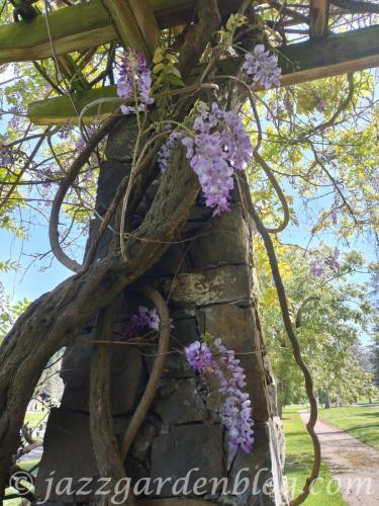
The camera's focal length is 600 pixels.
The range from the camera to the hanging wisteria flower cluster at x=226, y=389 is 1.69 m.
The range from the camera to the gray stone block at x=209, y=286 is 1.87 m.
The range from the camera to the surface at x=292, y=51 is 2.21 m.
